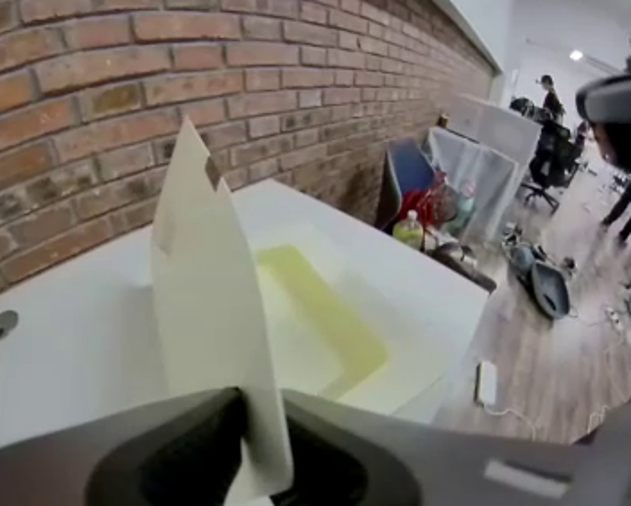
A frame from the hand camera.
If you stretched a string from point column 468, row 230 straight to point column 393, row 244, how long would it be?
(a) 1583 mm (b) 536 mm (c) 922 mm
(a)
Depth reading at point column 74, row 60?
(a) 253 mm (b) 127 mm
(a)
what is distance of point column 294, row 406 to the camera
(a) 88 mm (b) 51 mm
(a)
Is point column 468, row 230 set back farther from the camera than point column 327, row 33?
(a) Yes (b) No
(a)
depth of point column 393, row 244
(a) 369 mm (b) 915 mm (c) 581 mm
(c)
Looking at this photo, what's the depth of point column 43, row 133?
(a) 443 mm (b) 263 mm
(b)
From this vantage point, how far off is point column 94, row 189?
(a) 374 mm (b) 707 mm
(a)
